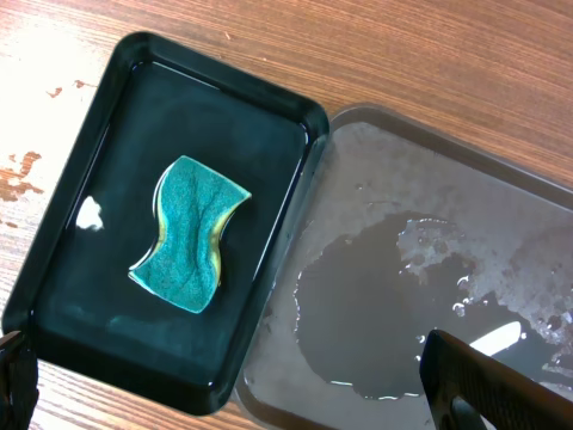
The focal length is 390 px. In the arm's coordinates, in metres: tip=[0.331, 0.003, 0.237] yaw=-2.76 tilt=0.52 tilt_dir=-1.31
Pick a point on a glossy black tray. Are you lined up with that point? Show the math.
Glossy black tray: pixel (123, 143)
Spot straight below the gripper: (209, 273)
Offset right in the image ~ -0.076 m
Offset up in the image ~ 0.109 m
Image right, in the arm's axes = (cos(yaw), sin(yaw)) = (cos(-2.76), sin(-2.76)) = (-0.928, -0.372)
Image up, in the arm's axes = (-sin(yaw), cos(yaw)) = (0.372, -0.928)
Move = offset right * image right + offset up * image up = -0.076 * (-0.928, -0.372) + 0.109 * (0.372, -0.928) = (0.111, -0.073) m
Goal = tip + move = (0.331, 0.003) + (0.111, -0.073) = (0.442, -0.070) m
Distance to move = sqrt(0.111**2 + (-0.073)**2) = 0.133 m
Lined up (within 0.02 m)? 0.133 >= 0.02, so no
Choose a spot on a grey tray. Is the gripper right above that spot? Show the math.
Grey tray: pixel (516, 240)
Spot straight below the gripper: (209, 273)
Offset right in the image ~ 0.291 m
Offset up in the image ~ 0.030 m
Image right, in the arm's axes = (cos(yaw), sin(yaw)) = (cos(-2.76), sin(-2.76)) = (-0.928, -0.372)
Image up, in the arm's axes = (-sin(yaw), cos(yaw)) = (0.372, -0.928)
Move = offset right * image right + offset up * image up = 0.291 * (-0.928, -0.372) + 0.030 * (0.372, -0.928) = (-0.259, -0.136) m
Goal = tip + move = (0.331, 0.003) + (-0.259, -0.136) = (0.072, -0.133) m
Distance to move = sqrt((-0.259)**2 + (-0.136)**2) = 0.293 m
Lined up (within 0.02 m)? 0.293 >= 0.02, so no
